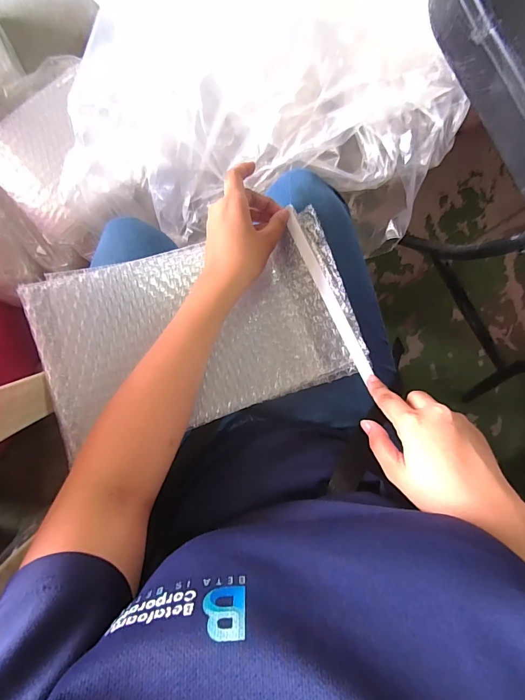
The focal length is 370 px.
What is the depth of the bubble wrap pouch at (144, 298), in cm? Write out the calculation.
Edge pixels: (44, 371), (343, 289)
Physical size ≈ 31.7 cm
Size in pixels = √((343 - 44)² + (371 - 289)²) = 310 px
Distance from the camera = focal length · physical size / size in pixels = 370 · 31.7 / 310 = 37.8 cm
